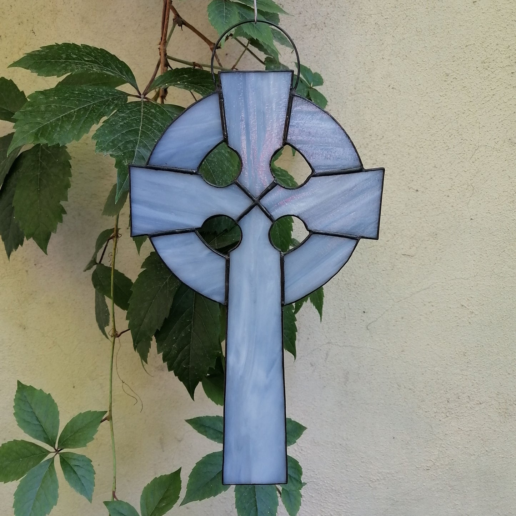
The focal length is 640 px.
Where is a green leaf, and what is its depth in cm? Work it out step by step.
Pixel: (74, 61)
Endpoints: (9, 65), (130, 68)
Size in the image = sqrt((130 - 9)^2 + (68 - 65)^2) = 121 px
Real size: about 10.0 cm
Depth = focal length * real size / size in the image = 640 * 10.0 / 121 = 52.9 cm
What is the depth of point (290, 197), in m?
0.463
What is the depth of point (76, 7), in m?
0.669
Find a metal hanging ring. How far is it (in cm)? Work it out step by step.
Pixel: (257, 21)
Endpoints: (217, 41), (296, 48)
Size in the image = sqrt((296 - 217)^2 + (48 - 41)^2) = 79 px
Real size: about 5.8 cm
Depth = focal length * real size / size in the image = 640 * 5.8 / 79 = 47.0 cm
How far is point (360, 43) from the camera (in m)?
0.704
